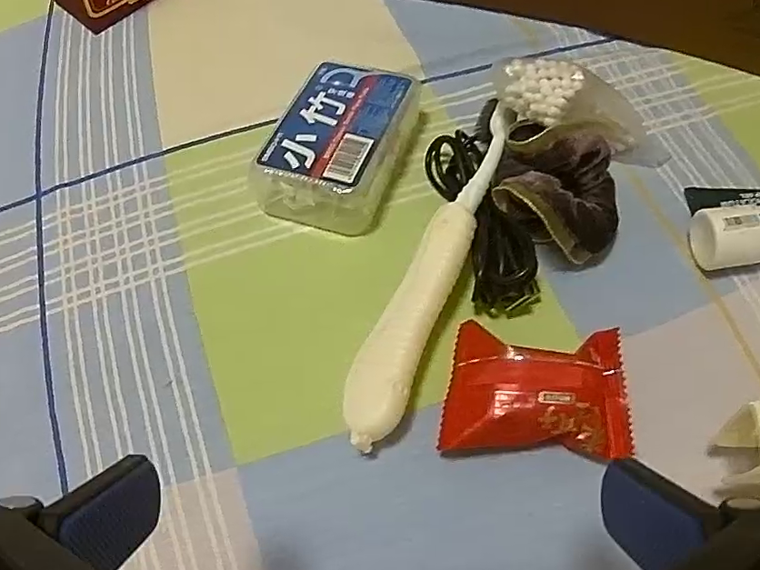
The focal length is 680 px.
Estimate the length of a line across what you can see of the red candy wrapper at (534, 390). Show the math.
True size ~ 6.8 cm
Endpoints: (448, 387), (627, 394)
Size in pixels = sqrt((627 - 448)**2 + (394 - 387)**2) = 179 px
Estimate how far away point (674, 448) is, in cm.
24.7
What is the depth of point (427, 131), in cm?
33.4
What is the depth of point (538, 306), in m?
0.282
